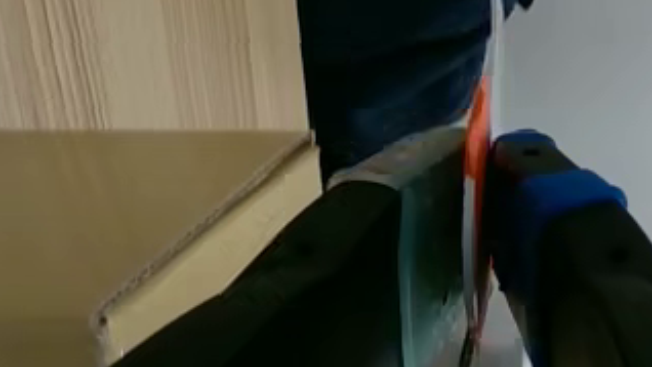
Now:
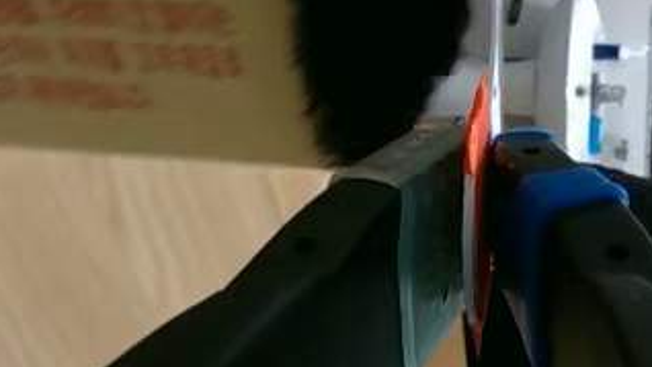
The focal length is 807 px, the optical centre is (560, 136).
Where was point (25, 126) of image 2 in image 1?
out of view
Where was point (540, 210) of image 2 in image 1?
on the gripper
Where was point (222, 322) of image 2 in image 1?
on the gripper
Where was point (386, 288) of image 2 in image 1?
on the gripper
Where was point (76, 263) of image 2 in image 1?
out of view
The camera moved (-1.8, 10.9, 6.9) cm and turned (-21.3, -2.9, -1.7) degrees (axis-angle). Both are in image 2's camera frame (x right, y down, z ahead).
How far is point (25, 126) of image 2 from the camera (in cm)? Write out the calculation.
Same point in image 1: out of view, so can't triangulate
Depth by eye ≈ 16.6 cm
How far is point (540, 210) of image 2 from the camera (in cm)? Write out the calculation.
Same point in image 1: it moves with the camera, so can't triangulate
Depth by eye ≈ 10.1 cm
